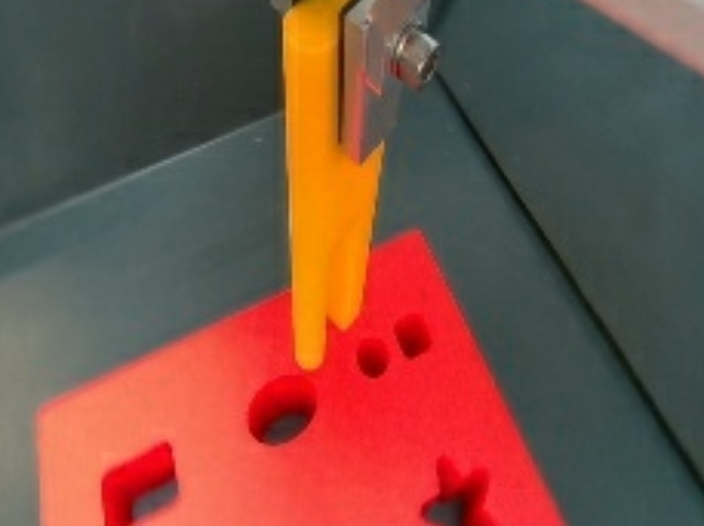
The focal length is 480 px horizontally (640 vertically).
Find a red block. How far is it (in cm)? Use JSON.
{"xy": [410, 429], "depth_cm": 24.6}
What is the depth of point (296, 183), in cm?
15.9
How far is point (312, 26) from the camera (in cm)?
12.7
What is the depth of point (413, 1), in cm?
11.4
